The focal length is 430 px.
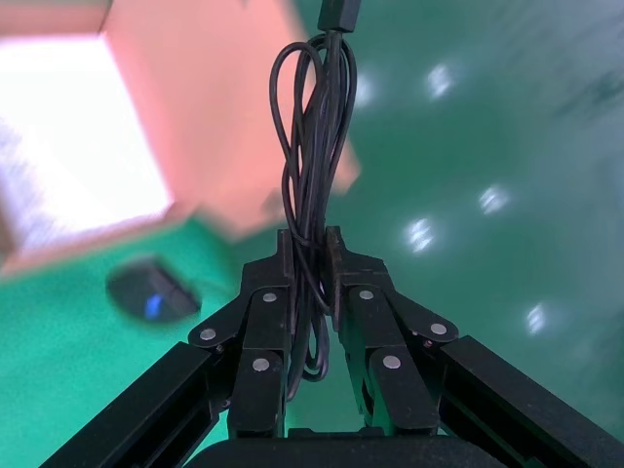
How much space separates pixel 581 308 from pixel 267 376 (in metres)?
1.261

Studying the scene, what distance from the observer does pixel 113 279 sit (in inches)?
16.20

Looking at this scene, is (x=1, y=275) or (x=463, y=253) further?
(x=463, y=253)

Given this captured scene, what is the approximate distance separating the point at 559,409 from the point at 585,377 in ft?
4.124

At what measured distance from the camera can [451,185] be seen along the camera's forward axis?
3.611 feet

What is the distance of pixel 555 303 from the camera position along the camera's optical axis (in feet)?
3.648

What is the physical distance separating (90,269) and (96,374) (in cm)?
10.0

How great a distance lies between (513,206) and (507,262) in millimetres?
146

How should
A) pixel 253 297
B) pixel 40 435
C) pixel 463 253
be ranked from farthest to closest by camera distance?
pixel 463 253 → pixel 40 435 → pixel 253 297

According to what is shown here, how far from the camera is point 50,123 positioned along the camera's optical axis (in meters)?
0.407

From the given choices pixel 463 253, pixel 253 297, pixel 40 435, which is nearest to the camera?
pixel 253 297

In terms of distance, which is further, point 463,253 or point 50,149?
point 463,253

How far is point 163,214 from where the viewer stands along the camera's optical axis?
45.3 centimetres

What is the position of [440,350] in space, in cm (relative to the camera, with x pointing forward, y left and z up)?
(9.7, -2.9, -2.6)

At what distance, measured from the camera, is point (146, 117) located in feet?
1.502

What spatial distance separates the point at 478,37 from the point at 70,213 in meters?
1.110

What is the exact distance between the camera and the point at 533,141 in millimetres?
1131

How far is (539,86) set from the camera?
3.725 ft

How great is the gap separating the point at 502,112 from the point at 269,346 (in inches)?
47.46

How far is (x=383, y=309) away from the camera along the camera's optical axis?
0.109 m

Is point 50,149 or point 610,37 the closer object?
point 50,149

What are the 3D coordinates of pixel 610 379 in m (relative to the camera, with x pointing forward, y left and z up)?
(1.125, -0.759, -0.372)

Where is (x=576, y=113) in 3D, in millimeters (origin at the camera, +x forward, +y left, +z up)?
(1147, -683, 312)
